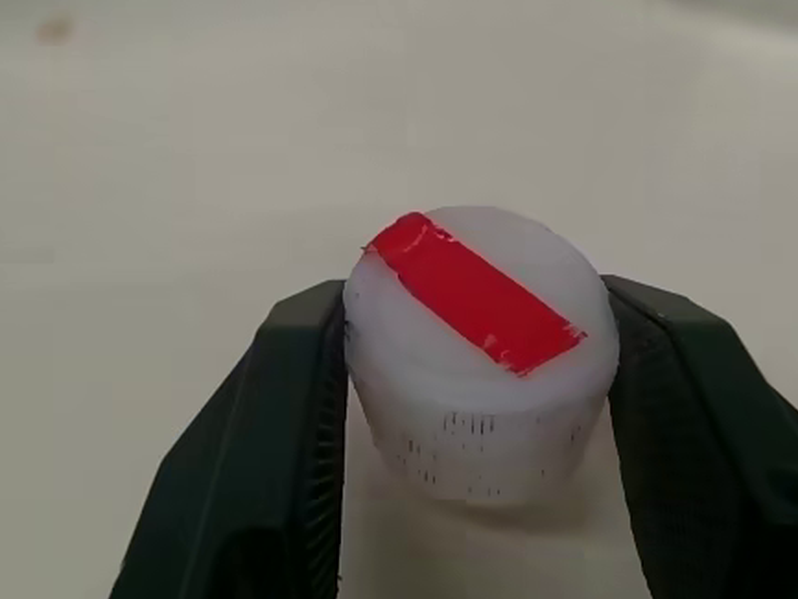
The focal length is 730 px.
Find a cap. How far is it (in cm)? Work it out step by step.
Pixel: (480, 343)
Endpoints: (481, 207), (481, 502)
Span in pixels = 502 − 207 = 295 px
Physical span ≈ 3.6 cm
Depth = focal length × physical span / span in pixels = 730 × 3.6 / 295 = 8.9 cm
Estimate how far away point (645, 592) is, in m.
0.077
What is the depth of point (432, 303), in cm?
8.5
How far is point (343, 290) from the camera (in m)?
0.092
